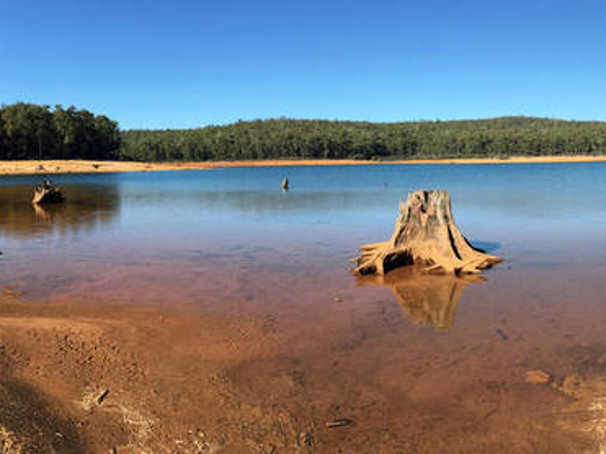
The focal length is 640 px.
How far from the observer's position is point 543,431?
14.6ft

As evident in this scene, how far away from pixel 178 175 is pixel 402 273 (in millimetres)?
61058

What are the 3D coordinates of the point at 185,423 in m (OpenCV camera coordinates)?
(-0.84, 1.48, 5.12)

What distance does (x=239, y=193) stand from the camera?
3640cm

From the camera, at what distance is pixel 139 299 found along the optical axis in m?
9.47

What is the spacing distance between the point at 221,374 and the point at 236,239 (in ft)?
32.7

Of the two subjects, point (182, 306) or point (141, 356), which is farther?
point (182, 306)

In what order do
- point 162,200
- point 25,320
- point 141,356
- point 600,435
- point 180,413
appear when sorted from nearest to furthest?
point 600,435, point 180,413, point 141,356, point 25,320, point 162,200

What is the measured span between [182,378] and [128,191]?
35489mm

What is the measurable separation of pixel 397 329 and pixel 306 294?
2.24 meters

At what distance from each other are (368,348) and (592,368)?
229 centimetres

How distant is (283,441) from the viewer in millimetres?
4708

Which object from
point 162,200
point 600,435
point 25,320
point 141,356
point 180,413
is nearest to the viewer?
point 600,435

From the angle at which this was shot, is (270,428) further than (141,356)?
No

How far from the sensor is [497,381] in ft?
18.0

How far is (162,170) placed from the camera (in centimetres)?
8521

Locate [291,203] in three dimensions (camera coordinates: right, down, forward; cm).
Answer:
(-35, -101, 2826)

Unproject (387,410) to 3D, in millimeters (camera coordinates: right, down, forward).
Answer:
(687, 1473, 5098)

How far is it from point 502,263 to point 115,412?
7773 millimetres

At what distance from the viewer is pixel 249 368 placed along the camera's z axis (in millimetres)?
6334

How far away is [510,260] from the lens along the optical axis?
11559 millimetres

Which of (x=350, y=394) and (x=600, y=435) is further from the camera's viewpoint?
(x=350, y=394)

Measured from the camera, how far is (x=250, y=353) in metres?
6.77
